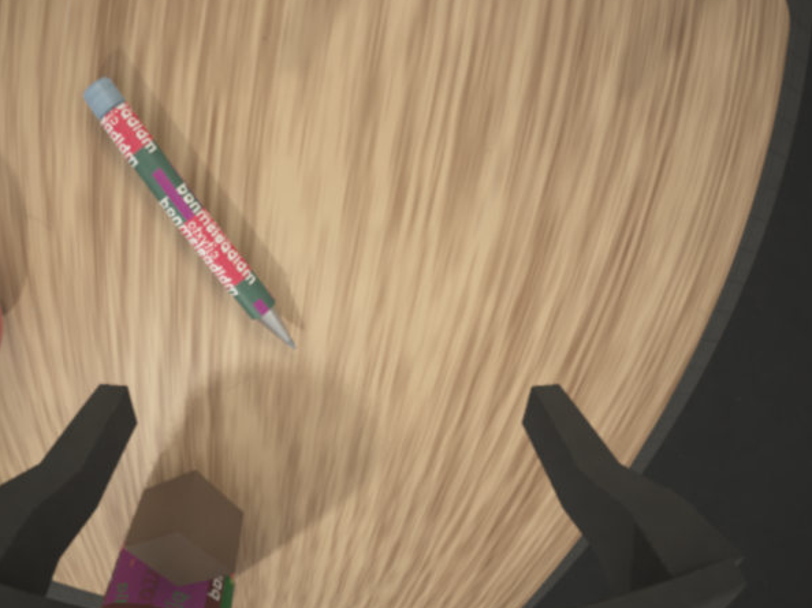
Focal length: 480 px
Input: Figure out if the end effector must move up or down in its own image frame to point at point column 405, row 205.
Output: Up.
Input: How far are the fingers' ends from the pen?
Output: 7.6 cm.
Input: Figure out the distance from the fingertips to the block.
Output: 11.5 cm.
